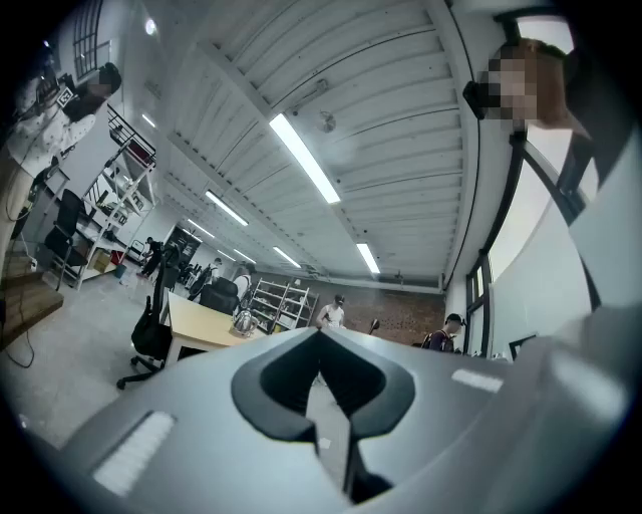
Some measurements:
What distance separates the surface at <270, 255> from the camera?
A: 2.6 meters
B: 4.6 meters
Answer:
B
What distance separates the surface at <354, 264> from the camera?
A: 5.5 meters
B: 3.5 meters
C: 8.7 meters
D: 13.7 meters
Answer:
B
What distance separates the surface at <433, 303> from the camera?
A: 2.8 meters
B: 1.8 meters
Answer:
A
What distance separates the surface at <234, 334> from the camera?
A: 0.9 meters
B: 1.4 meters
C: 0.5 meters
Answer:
A
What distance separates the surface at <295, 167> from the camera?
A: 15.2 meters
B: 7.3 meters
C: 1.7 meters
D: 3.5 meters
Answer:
C
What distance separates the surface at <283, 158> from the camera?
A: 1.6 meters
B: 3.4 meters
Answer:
A
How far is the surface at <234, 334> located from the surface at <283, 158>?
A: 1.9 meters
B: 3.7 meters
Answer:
A
